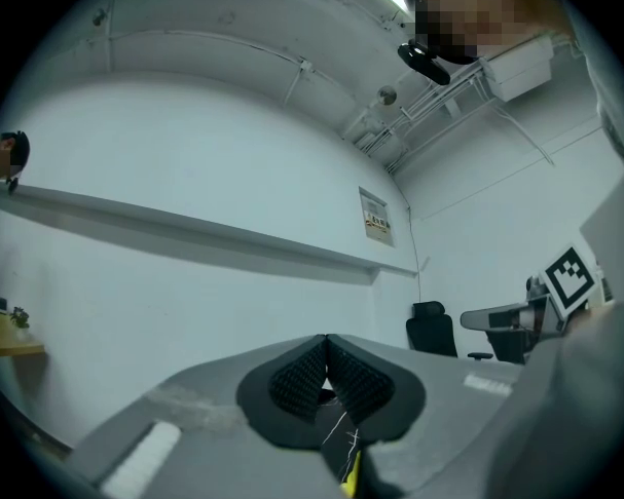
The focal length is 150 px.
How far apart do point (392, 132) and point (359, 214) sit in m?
1.307

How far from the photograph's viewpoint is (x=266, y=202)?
809 millimetres

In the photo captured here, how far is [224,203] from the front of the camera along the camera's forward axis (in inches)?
27.06

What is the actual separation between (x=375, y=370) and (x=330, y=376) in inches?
2.00

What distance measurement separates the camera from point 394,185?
1.918 m

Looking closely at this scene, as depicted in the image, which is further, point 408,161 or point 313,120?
point 408,161

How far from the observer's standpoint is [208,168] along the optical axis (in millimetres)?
693

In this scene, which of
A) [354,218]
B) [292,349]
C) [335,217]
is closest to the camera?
[292,349]

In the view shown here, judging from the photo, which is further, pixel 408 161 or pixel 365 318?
pixel 408 161

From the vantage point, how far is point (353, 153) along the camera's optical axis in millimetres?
1603

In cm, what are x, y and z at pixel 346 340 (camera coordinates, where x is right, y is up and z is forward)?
(2.3, -6.2, 9.4)

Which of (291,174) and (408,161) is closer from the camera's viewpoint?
(291,174)

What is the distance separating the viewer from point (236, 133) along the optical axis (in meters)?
0.862

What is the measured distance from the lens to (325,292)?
0.992 metres

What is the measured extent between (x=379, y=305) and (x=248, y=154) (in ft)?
4.668

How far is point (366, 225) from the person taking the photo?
1278 mm

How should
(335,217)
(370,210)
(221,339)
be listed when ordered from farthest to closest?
(370,210), (335,217), (221,339)

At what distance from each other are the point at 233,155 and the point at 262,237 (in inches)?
21.28

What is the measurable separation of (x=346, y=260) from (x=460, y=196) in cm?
149.9

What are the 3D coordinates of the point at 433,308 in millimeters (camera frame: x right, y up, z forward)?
(1143, -555, 1166)

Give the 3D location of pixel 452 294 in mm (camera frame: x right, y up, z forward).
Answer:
(1347, -421, 1125)

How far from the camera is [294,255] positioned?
974 millimetres

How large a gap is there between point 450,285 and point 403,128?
1899 millimetres
